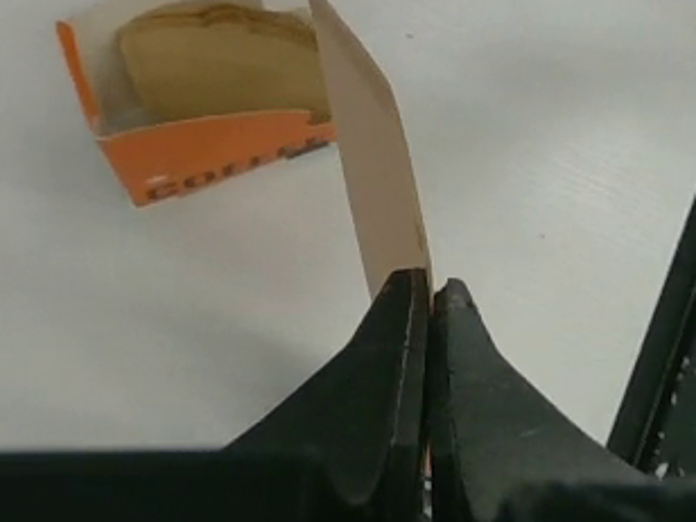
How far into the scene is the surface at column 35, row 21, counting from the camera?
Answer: 490 mm.
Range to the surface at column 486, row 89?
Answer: 517 mm.
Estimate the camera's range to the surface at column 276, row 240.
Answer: 500 mm.
